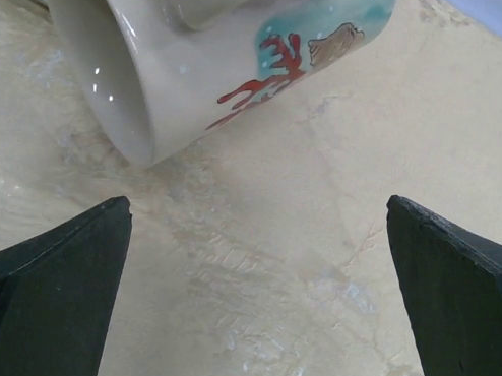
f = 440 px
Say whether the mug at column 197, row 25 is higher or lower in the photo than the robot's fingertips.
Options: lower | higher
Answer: higher
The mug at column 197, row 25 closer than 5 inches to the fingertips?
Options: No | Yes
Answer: Yes
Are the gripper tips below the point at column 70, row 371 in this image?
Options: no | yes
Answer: no
